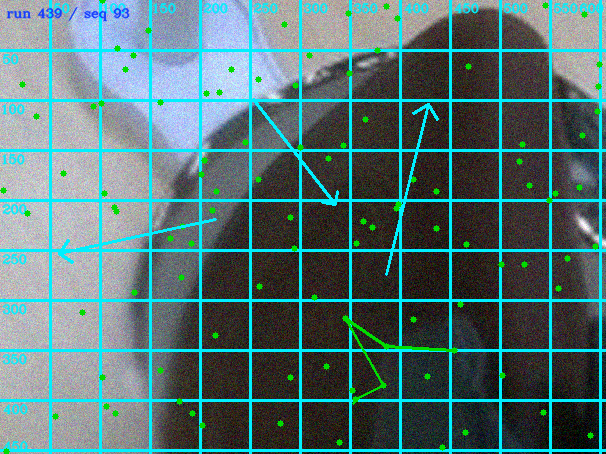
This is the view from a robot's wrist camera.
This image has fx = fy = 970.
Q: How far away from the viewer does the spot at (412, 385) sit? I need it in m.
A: About 0.090 m.
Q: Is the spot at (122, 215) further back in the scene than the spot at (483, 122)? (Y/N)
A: Y.
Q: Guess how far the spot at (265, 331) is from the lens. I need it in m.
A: I'd say 0.171 m.
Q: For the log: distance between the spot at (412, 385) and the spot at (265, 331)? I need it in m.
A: Close to 0.084 m.
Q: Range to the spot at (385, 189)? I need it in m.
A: Its depth is about 0.146 m.
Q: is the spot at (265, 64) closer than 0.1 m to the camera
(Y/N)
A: N.
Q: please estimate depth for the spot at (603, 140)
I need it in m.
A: I'd say 0.187 m.
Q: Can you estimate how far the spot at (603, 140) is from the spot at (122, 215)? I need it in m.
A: Close to 0.155 m.
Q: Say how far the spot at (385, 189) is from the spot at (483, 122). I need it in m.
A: Around 0.023 m.
